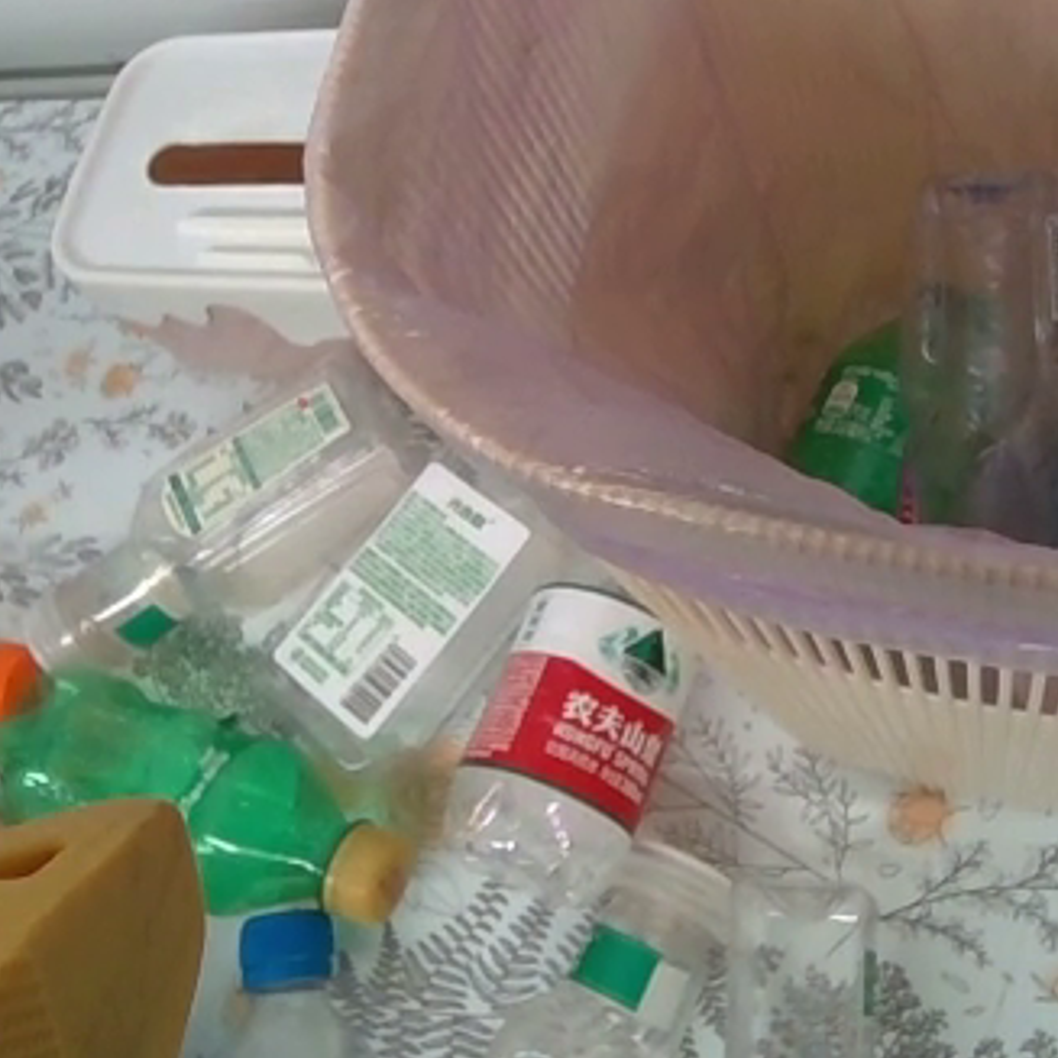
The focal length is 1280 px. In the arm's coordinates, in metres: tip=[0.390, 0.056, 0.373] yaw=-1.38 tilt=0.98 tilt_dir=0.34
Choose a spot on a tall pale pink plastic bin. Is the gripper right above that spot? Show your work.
Tall pale pink plastic bin: pixel (554, 477)
Where the gripper would land: (904, 1036)
Offset right in the picture ≈ -0.026 m
Offset up in the picture ≈ 0.058 m
Picture right, in the arm's axes = (cos(yaw), sin(yaw)) = (cos(-1.38), sin(-1.38)) = (0.190, -0.982)
Picture up, in the arm's axes = (-sin(yaw), cos(yaw)) = (0.982, 0.190)
Move = offset right × picture right + offset up × picture up = -0.026 × (0.190, -0.982) + 0.058 × (0.982, 0.190) = (0.052, 0.037) m
Target = tip + move = (0.390, 0.056) + (0.052, 0.037) = (0.442, 0.093) m
Length of the move = √(0.052² + 0.037²) = 0.064 m
Lined up (within 0.02 m)? 0.064 ≥ 0.02, so no
